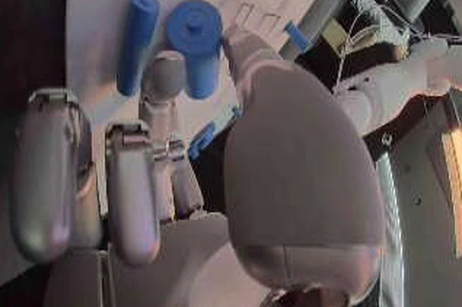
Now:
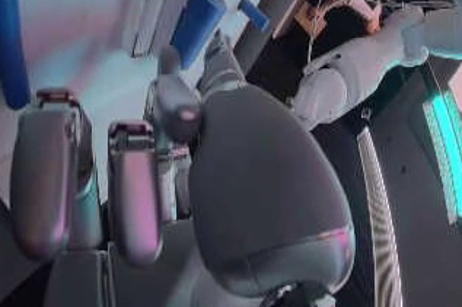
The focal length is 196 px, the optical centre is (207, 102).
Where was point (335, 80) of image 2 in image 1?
[361, 102]
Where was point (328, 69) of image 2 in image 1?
[356, 90]
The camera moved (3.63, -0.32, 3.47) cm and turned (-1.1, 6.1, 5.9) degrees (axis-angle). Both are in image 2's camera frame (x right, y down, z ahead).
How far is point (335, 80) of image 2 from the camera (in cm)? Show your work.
Match in image 1: (361, 102)
Lens distortion: too large to triangulate
Depth ≈ 32.8 cm
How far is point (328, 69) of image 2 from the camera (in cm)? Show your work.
Match in image 1: (356, 90)
Lens distortion: too large to triangulate
Depth ≈ 34.7 cm
